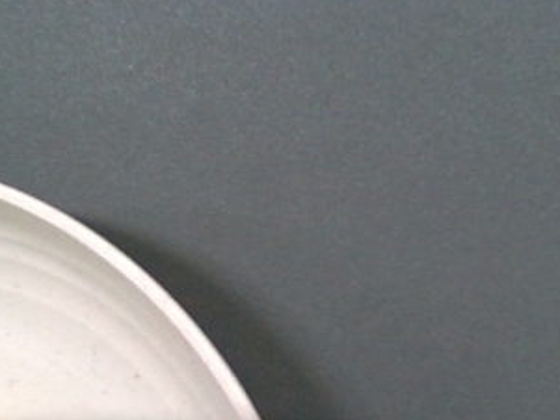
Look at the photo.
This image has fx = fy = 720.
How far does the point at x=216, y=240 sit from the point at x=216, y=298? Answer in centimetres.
1.3 centimeters
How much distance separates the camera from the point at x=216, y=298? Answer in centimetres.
16.2 centimeters
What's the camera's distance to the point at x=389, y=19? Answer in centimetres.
15.6 centimeters
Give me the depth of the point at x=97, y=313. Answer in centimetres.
15.8 centimeters
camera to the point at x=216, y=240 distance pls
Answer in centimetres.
16.3 centimeters
